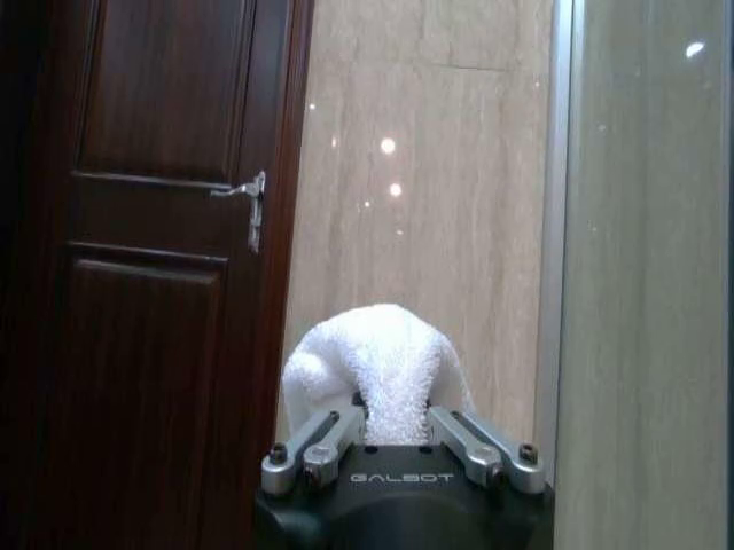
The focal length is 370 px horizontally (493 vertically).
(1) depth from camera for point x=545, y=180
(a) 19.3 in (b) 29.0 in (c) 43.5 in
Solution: (b) 29.0 in
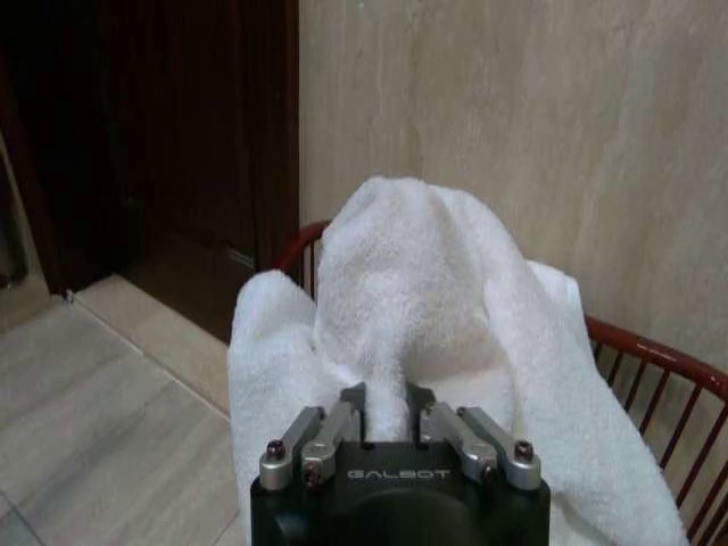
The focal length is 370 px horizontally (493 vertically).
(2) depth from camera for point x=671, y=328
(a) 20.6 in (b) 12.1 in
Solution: (b) 12.1 in
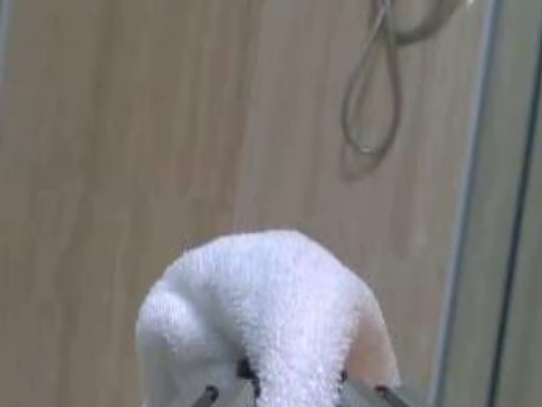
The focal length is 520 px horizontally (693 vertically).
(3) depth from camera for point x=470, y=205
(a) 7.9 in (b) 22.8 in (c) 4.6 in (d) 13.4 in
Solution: (b) 22.8 in
